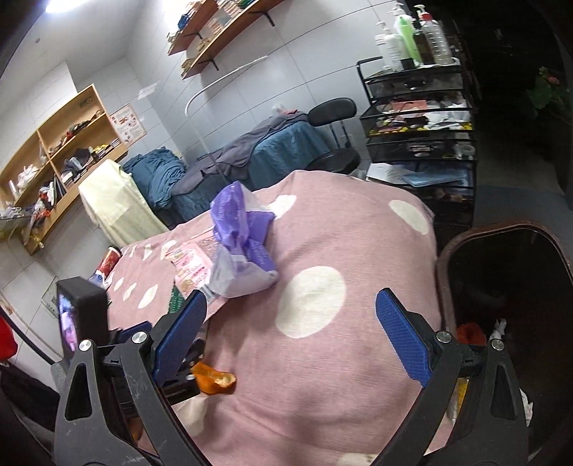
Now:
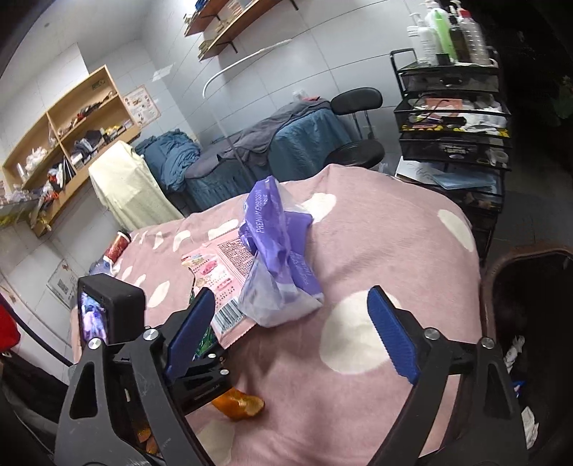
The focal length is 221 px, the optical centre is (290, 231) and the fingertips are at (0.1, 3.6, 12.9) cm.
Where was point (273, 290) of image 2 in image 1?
[230, 263]
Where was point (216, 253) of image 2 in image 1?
[194, 248]
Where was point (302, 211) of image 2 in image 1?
[266, 210]
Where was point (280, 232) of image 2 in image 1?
[237, 220]
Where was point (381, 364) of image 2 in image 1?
[325, 326]
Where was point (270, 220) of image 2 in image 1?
[232, 214]
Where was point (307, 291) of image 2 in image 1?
[262, 268]
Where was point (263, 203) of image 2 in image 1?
[226, 201]
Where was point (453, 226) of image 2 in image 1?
[405, 213]
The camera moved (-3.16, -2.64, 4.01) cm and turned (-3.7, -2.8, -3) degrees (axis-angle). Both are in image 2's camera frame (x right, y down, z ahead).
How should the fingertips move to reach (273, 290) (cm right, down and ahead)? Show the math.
Same point in image 1: (230, 263)
Lens distortion: small
With the camera's turn undone = (230, 263) rotated by (3.7, 2.8, 3) degrees = (241, 245)
Shift in y = 245 − 290 = -45 px
Pixels from centre = 245 − 231 = 14 px
Depth = (focal length × move down − pixels from centre × move ahead) ÷ shift = (221 × (-2.64) − 14 × 4.01) ÷ (-45) = (-583.44 − 56.14) ÷ (-45) = -639.58 ÷ (-45) = 14.2 cm
Right of the camera = (x − centre x) × depth ÷ focal length = (273 − 290) × 14.2 ÷ 221 = -1.1 cm
Down from the camera = (y − centre y) × depth ÷ focal length = (290 − 231) × 14.2 ÷ 221 = 3.8 cm
From the fingertips = (right, down, depth) − fingertips = (-1.1, 3.8, 14.2) − (0.1, 3.6, 12.9) = (-1.2, 0.2, 1.3) cm
Would closing now pinch that exact spot? maybe
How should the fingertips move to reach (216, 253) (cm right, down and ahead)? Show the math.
Same point in image 1: (194, 248)
Lens distortion: small
With the camera's turn undone = (194, 248) rotated by (3.7, 2.8, 3) degrees = (206, 229)
Shift in y = 229 − 253 = -24 px
Pixels from centre = 229 − 231 = -2 px
Depth = (focal length × move down − pixels from centre × move ahead) ÷ shift = (221 × (-2.64) − (-2) × 4.01) ÷ (-24) = (-583.44 − (-8.02)) ÷ (-24) = -575.42 ÷ (-24) = 24.0 cm
Right of the camera ≈ -8.4 cm
Down from the camera ≈ 2.4 cm
From the fingertips = (right, down, depth) − fingertips = (-8.4, 2.4, 24.0) − (0.1, 3.6, 12.9) = (-8.5, -1.2, 11.1) cm
Would closing now pinch that exact spot? no
